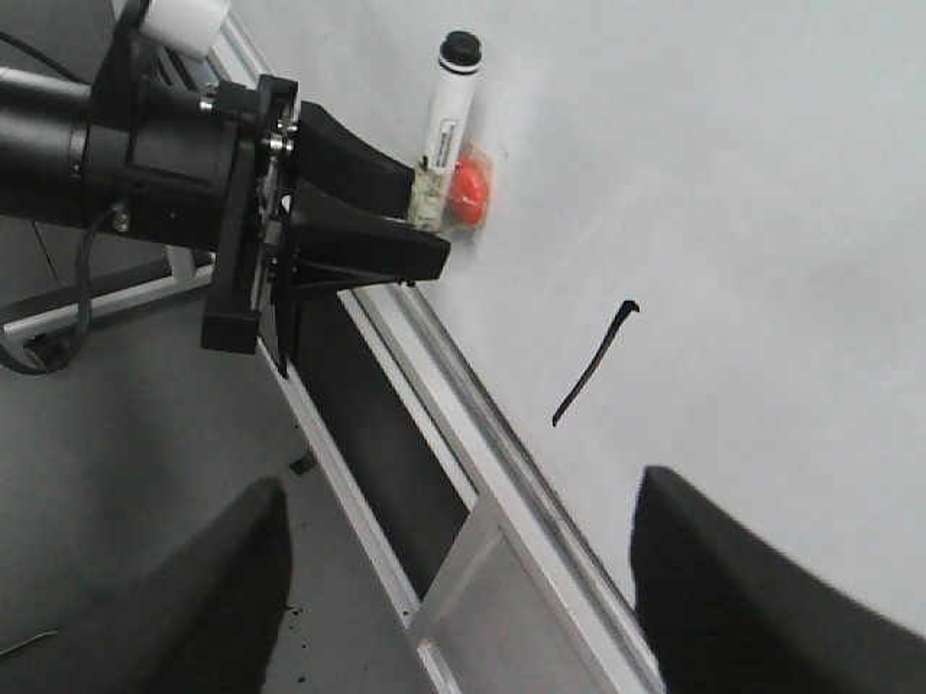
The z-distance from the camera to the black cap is 245 mm.
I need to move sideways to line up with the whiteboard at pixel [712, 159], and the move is 68 mm right.
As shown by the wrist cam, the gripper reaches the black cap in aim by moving up.
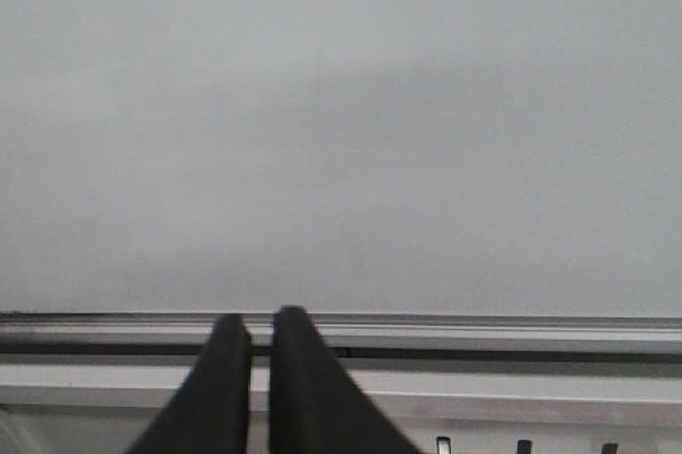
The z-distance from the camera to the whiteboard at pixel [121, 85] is 236 mm.
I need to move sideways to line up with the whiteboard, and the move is 48 mm left.
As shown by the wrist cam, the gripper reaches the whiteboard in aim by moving up.
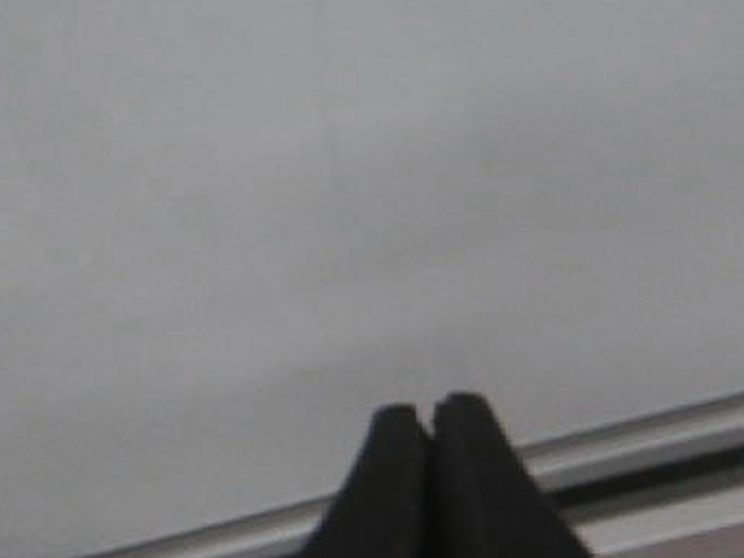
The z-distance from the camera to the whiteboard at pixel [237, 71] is 239 mm.
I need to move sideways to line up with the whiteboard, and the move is 43 mm left.
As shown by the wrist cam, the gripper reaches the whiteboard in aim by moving up.
